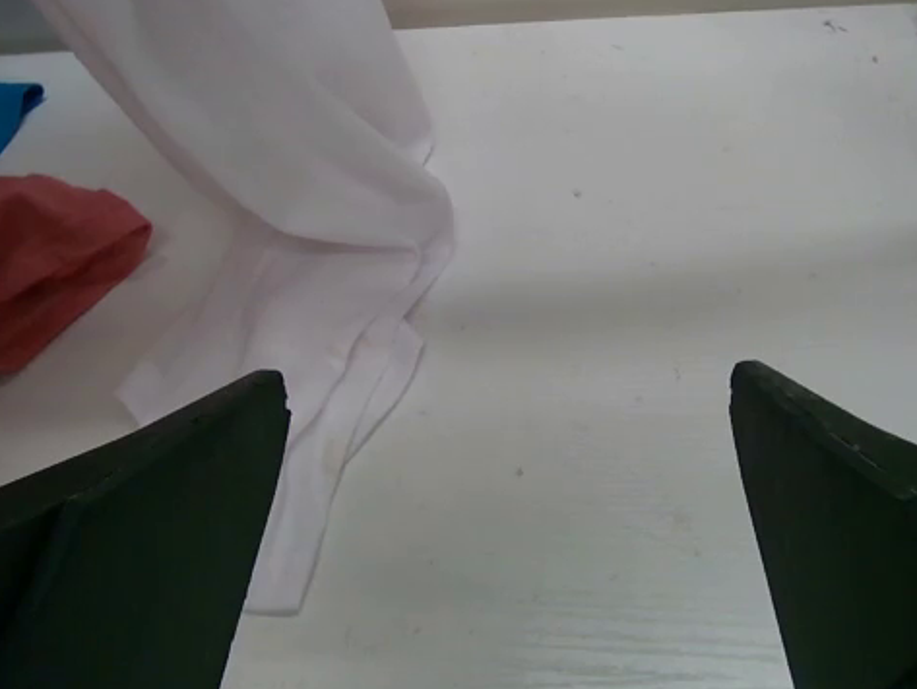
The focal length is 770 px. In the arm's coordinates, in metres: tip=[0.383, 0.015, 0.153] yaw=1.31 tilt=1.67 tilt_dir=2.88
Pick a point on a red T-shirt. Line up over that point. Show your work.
Red T-shirt: pixel (8, 268)
Going straight down, the gripper lands at: (559, 637)
Gap right in the image ≈ -0.248 m
Gap up in the image ≈ 0.161 m
Image right, in the arm's axes = (cos(yaw), sin(yaw)) = (cos(1.31), sin(1.31)) = (0.258, 0.966)
Image up, in the arm's axes = (-sin(yaw), cos(yaw)) = (-0.966, 0.258)
Move = gap right · image right + gap up · image up = -0.248 · (0.258, 0.966) + 0.161 · (-0.966, 0.258) = (-0.220, -0.198) m
Target = tip + move = (0.383, 0.015) + (-0.220, -0.198) = (0.163, -0.183) m
Distance to move = √((-0.220)² + (-0.198)²) = 0.296 m
Lined up before moving (within 0.02 m)? 0.296 ≥ 0.02, so no
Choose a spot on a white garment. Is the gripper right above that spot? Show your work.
White garment: pixel (241, 65)
Going straight down, the gripper lands at: (559, 637)
Gap right in the image ≈ -0.089 m
Gap up in the image ≈ 0.133 m
Image right, in the arm's axes = (cos(yaw), sin(yaw)) = (cos(1.31), sin(1.31)) = (0.258, 0.966)
Image up, in the arm's axes = (-sin(yaw), cos(yaw)) = (-0.966, 0.258)
Move = gap right · image right + gap up · image up = -0.089 · (0.258, 0.966) + 0.133 · (-0.966, 0.258) = (-0.151, -0.052) m
Target = tip + move = (0.383, 0.015) + (-0.151, -0.052) = (0.232, -0.037) m
Distance to move = √((-0.151)² + (-0.052)²) = 0.160 m
Lined up (within 0.02 m)? 0.160 ≥ 0.02, so no
